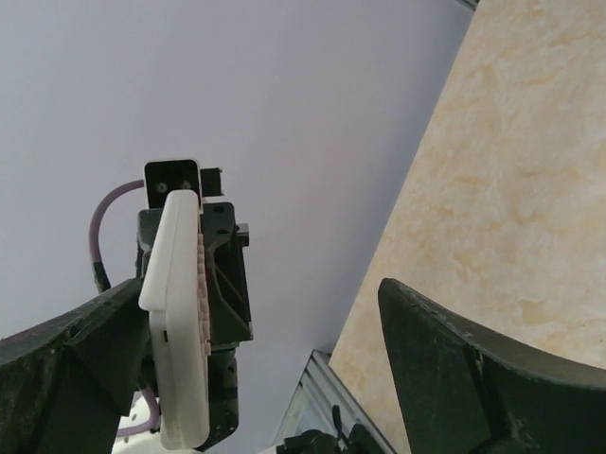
the point at (499, 286)-the point at (312, 89) closer to camera	point at (499, 286)
depth order the point at (541, 182) vs the point at (251, 64) - farther	point at (251, 64)
camera-to-point at (388, 99) distance (mm)	763
distance the point at (363, 66) to the point at (36, 314) (mm)	699
the point at (363, 66)-the point at (36, 314) closer to camera	point at (36, 314)
